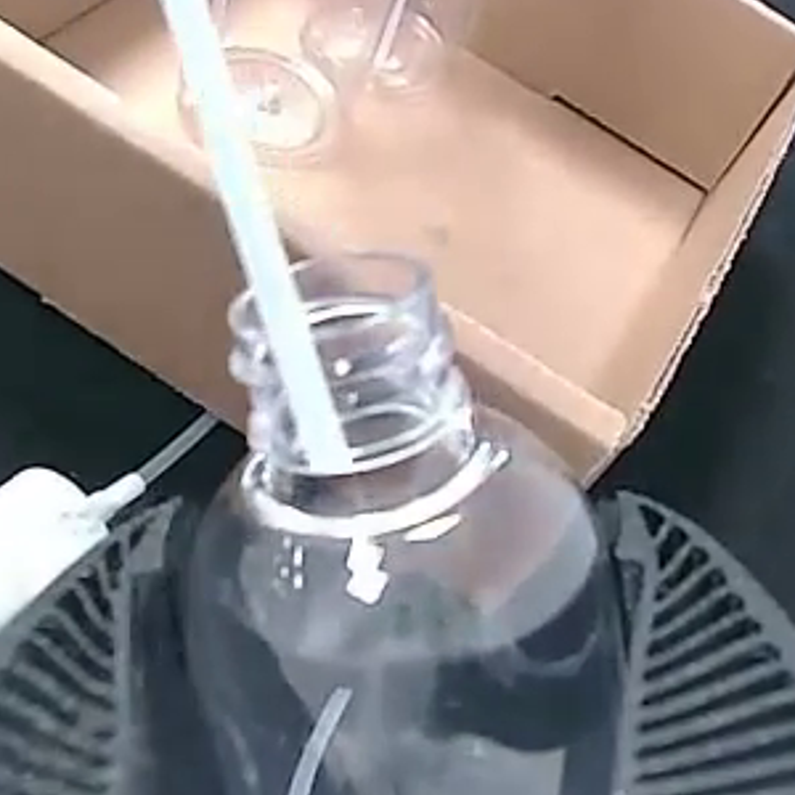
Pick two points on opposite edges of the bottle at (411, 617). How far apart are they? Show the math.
True span ≈ 4.1 cm
Opposite edges: (186, 617), (618, 617)
Span in the image = 618 - 186 = 432 px
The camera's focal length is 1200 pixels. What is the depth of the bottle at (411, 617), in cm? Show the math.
Distance from the camera = focal length · true span / span in the image = 1200 · 4.1 / 432 = 11.4 cm
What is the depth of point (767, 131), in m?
0.28
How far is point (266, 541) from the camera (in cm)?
11.2
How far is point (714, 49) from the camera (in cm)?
29.1
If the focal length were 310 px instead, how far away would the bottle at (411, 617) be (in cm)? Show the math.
Distance from the camera = focal length · true span / span in the image = 310 · 4.1 / 432 = 2.9 cm
